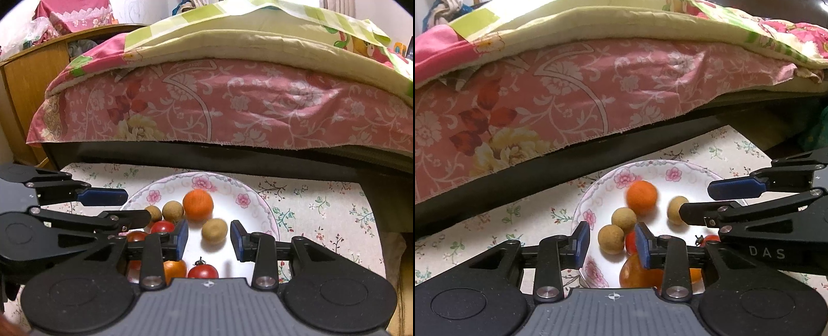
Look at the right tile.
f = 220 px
Give me the depth of the longan at (611, 239). Tell me briefly.
Answer: Maybe 0.189m.
Pixel (773, 136) and pixel (587, 100): which of them is farther from the lens? Answer in a sentence.
Answer: The farther one is pixel (773, 136).
Tell me how far into the scene the mandarin at (642, 197) sits, measured from the camera. Answer in a sentence.
Answer: It's about 0.220m away.
What's the distance between the longan at (611, 239) and the white floral plate at (691, 169)? Tell me briefly.
Answer: approx 0.128m
Report the point-to-point distance between pixel (700, 96) and the mandarin at (642, 197). Answer in a sentence.
Answer: My estimate is 0.183m.
How far from the camera would you say the white floral plate at (691, 169) is? Tell me briefly.
Answer: 0.253m.
How far does the camera sit from pixel (700, 96)? Tell me briefly.
Answer: 0.298m from the camera.
